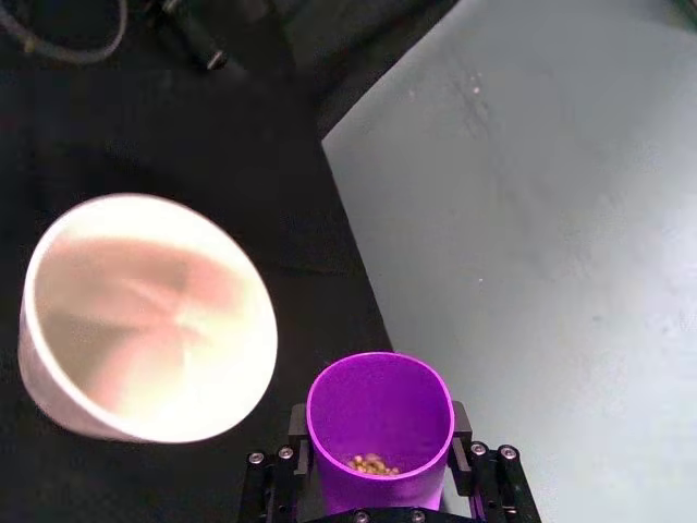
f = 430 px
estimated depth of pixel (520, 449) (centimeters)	68
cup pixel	(380, 428)
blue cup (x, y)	can't see any blue cup
